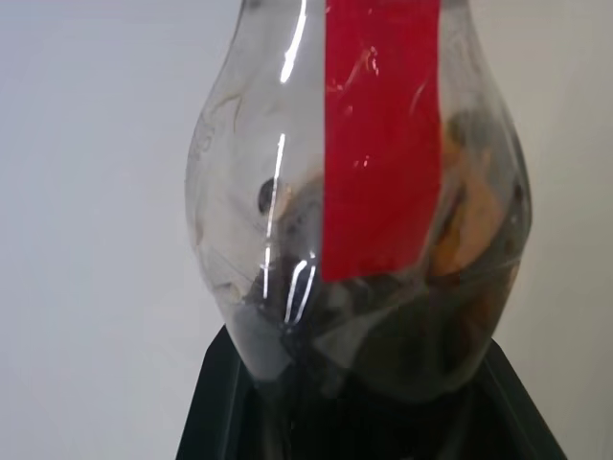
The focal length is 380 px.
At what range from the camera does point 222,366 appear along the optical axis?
66mm

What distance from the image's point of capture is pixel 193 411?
6.0 cm
